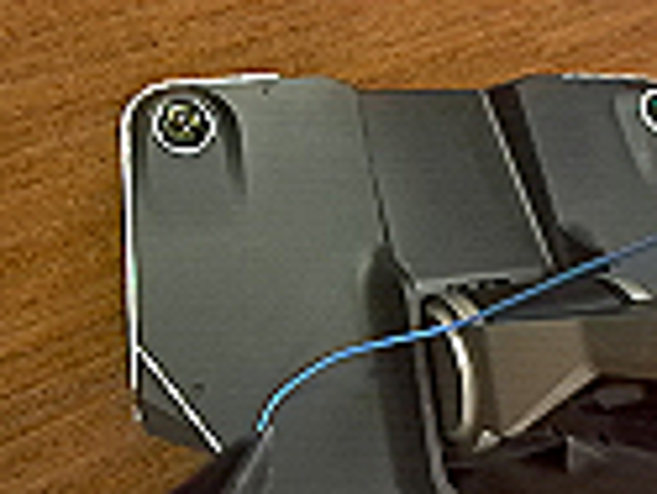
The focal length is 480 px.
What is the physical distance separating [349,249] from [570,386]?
0.700 feet

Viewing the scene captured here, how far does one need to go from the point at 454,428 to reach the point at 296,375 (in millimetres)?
129

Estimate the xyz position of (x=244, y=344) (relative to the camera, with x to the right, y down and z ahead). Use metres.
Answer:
(-0.069, 0.080, 0.396)

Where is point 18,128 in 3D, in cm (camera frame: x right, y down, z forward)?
(-36.5, -13.9, 57.1)

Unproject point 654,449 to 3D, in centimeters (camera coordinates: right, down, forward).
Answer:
(15.5, 9.6, 22.2)

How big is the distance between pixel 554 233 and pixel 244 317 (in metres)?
0.332

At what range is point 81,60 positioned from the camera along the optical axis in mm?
576

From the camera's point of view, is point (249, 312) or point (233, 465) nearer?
point (233, 465)

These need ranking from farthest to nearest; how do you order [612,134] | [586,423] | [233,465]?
[612,134] > [586,423] > [233,465]

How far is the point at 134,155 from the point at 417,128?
30.0 cm

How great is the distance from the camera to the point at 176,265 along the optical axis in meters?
0.410

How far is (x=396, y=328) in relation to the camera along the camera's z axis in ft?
1.344

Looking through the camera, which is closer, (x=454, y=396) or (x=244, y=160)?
(x=454, y=396)

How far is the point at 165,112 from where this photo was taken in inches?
17.24

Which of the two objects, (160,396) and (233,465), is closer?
(233,465)

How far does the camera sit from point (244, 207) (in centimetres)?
43.3

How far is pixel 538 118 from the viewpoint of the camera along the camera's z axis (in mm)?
530

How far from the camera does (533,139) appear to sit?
1.707 ft

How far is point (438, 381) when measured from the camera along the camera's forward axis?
35.8 centimetres

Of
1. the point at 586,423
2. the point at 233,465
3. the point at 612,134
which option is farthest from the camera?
the point at 612,134

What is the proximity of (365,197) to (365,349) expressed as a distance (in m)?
0.144

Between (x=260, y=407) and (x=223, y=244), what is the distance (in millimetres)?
141

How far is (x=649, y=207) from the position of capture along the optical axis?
52.6 cm
